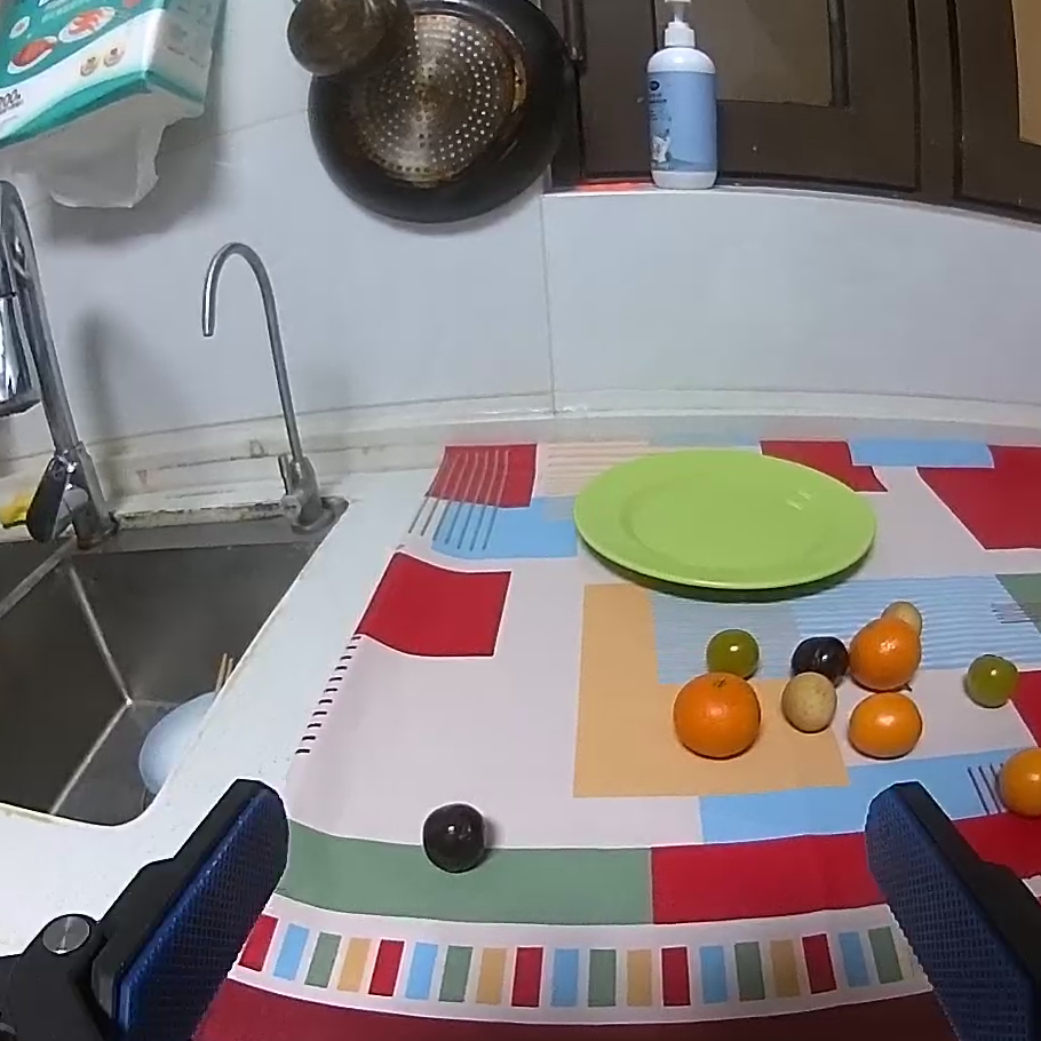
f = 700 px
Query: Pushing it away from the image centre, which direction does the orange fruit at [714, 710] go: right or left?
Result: right
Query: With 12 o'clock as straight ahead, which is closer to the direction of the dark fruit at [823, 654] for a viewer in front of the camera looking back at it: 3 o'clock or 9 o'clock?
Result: 9 o'clock
